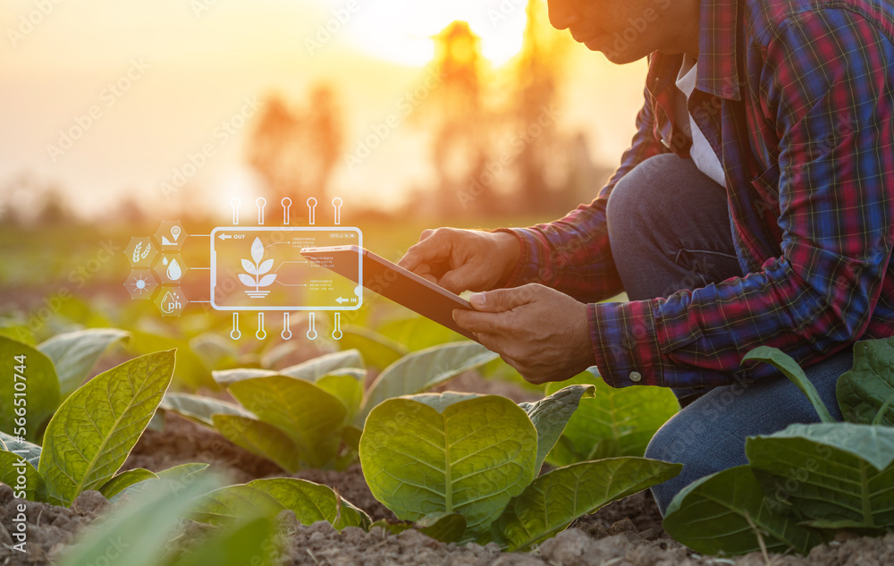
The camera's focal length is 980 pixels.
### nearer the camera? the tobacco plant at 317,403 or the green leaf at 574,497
green leaf

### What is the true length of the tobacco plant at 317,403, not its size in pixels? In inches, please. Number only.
19.3

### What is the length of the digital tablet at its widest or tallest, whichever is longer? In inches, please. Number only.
8.9

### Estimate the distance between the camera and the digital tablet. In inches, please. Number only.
44.0

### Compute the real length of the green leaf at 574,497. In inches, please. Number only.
8.2

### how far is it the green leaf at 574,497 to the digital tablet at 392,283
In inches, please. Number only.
12.3

